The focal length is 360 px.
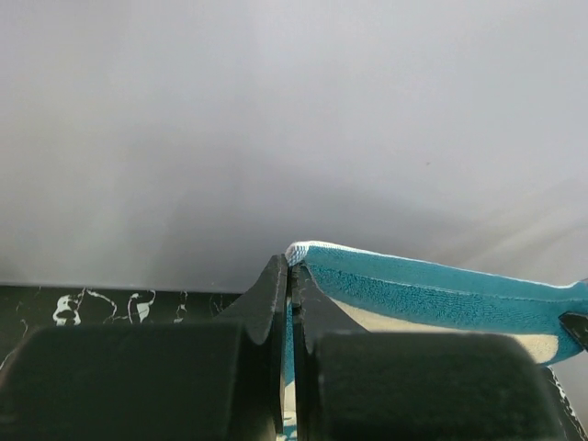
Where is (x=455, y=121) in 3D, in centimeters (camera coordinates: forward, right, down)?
(26.1, 11.7, -7.5)

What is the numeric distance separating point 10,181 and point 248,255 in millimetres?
220

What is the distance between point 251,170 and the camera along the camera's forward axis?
0.898 ft

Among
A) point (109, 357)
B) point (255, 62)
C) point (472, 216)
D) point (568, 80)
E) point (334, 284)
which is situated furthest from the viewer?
point (472, 216)

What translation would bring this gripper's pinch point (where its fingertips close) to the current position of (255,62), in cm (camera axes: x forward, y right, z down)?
(4.8, -2.0, -10.8)

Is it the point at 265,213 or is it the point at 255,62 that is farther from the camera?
the point at 265,213

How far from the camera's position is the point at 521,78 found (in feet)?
0.772

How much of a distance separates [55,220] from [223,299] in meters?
0.228

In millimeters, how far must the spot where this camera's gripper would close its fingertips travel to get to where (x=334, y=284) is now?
30

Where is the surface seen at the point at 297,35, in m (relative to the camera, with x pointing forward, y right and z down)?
(0.186, 0.001, -0.099)

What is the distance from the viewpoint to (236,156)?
0.847ft

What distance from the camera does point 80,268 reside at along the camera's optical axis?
369 mm

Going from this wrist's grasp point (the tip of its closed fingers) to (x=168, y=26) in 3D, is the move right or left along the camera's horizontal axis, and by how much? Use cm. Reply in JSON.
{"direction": "left", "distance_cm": 6.0}

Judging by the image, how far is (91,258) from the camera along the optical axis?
35.3cm

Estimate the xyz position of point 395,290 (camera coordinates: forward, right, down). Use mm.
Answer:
(197, 55, 37)

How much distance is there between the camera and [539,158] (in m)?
0.318

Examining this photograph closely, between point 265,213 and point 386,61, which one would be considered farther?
point 265,213

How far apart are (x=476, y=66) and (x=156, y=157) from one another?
21.7cm

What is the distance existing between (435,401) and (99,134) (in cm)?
24.5

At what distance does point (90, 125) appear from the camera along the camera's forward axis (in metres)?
0.215

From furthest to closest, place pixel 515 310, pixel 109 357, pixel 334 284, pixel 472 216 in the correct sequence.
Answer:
pixel 472 216, pixel 515 310, pixel 334 284, pixel 109 357

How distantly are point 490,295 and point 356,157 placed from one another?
0.144 m

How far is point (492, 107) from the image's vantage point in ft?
0.833

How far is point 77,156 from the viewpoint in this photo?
0.773 feet

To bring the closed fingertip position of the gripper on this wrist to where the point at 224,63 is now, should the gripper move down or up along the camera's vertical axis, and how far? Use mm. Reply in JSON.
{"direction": "up", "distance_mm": 106}

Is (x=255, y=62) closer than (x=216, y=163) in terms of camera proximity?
Yes

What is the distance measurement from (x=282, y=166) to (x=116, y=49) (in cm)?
13.4
